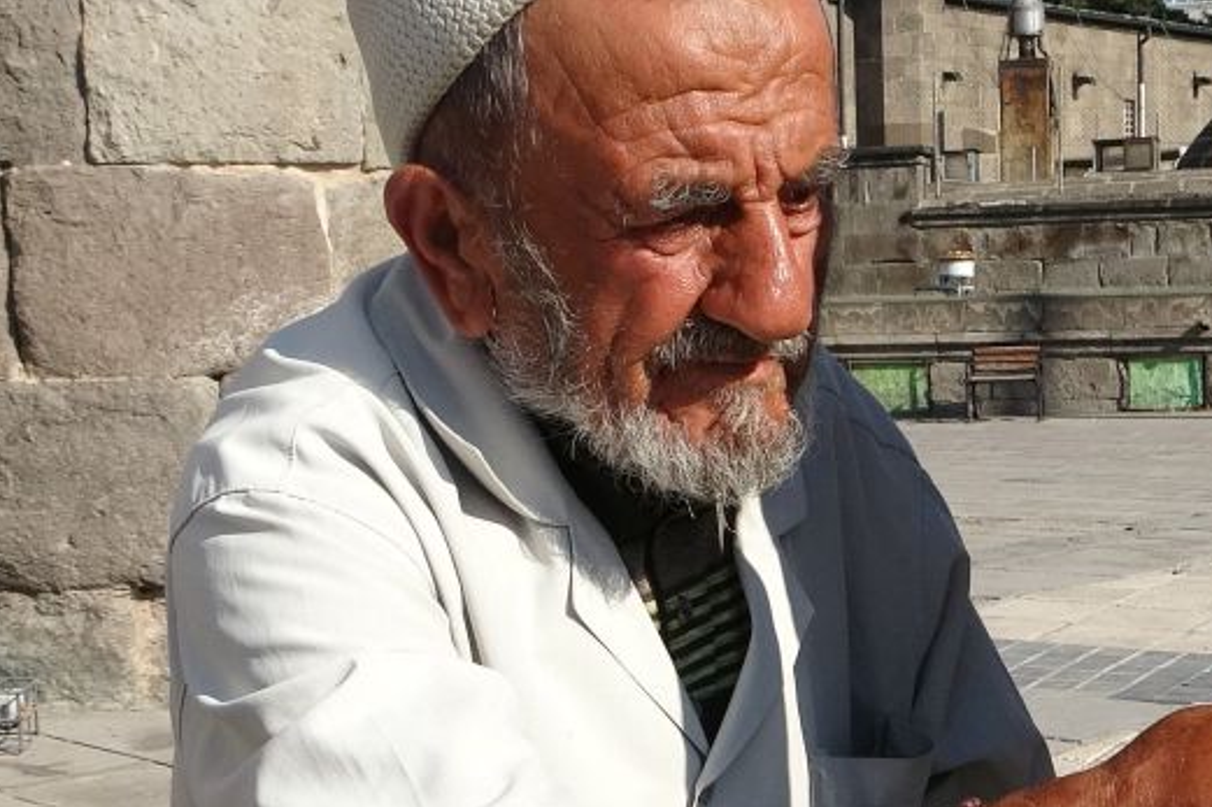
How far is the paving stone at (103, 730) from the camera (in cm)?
524.6
